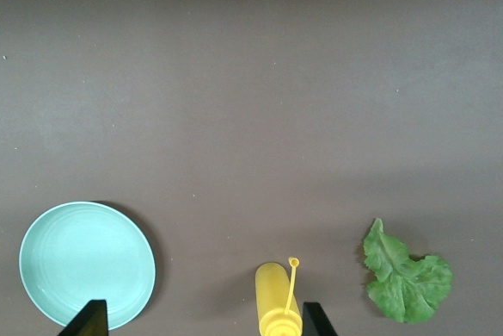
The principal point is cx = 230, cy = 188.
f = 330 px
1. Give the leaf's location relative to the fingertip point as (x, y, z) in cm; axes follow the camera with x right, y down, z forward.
(27.2, 8.5, 31.5)
